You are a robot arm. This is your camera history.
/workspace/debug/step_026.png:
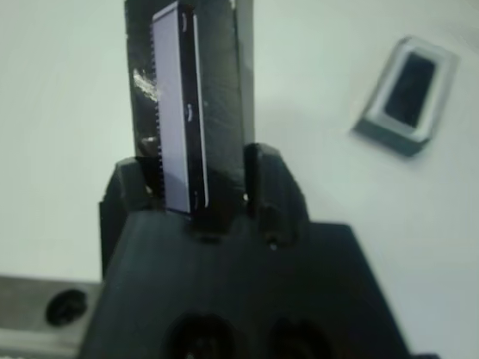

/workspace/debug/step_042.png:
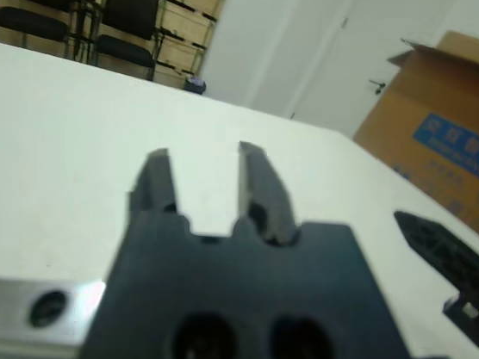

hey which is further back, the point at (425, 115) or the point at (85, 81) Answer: the point at (425, 115)
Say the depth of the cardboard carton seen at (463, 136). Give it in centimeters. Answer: Roughly 170.2 cm.
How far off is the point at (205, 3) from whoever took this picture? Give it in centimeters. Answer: It's roughly 271.9 cm from the lens.
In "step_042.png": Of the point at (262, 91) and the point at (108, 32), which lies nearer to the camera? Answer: The point at (108, 32) is nearer.
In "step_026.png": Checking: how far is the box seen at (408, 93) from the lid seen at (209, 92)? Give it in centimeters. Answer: About 18.9 cm, straight-line.
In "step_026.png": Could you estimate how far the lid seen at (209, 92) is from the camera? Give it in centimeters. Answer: 9.8 cm, roughly.
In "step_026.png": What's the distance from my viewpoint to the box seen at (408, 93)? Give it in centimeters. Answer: Approximately 21.0 cm.
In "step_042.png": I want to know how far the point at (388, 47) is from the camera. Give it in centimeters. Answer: It's about 262.6 cm away.
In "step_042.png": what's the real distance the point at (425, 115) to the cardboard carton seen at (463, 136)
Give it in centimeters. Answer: It's about 29.0 cm.
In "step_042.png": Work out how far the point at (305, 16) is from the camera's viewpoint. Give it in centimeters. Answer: Depth: 288.0 cm.
